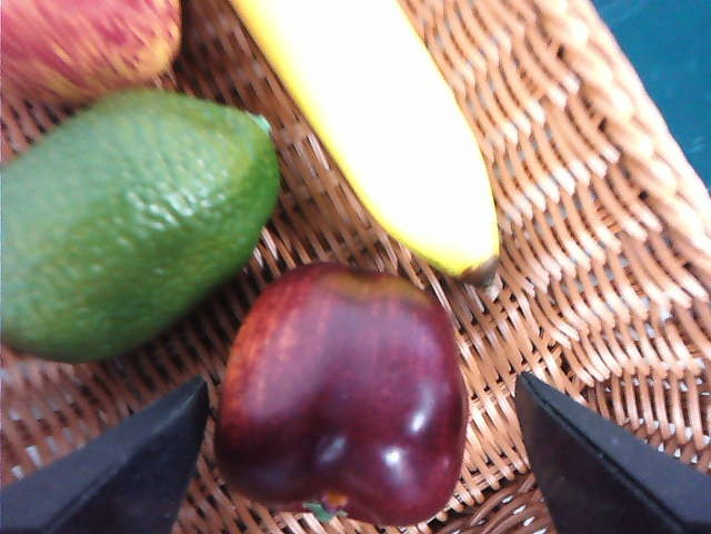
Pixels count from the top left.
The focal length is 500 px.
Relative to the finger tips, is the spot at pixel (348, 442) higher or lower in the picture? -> lower
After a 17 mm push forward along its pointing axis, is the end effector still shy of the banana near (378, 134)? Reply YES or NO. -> YES
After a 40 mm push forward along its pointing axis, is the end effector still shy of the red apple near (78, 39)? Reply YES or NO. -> NO
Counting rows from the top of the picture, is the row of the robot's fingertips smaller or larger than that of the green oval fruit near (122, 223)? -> larger
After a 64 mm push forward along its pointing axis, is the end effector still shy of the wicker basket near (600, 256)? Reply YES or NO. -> NO
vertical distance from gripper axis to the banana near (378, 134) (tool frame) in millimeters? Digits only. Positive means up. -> 57
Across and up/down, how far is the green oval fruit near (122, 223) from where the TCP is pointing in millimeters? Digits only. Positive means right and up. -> (-55, 41)
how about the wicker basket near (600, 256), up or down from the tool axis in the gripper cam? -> up
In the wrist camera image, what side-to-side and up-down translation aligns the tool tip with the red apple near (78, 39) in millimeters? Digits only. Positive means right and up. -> (-68, 80)
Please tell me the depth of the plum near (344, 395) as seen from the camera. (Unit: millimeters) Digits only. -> 108
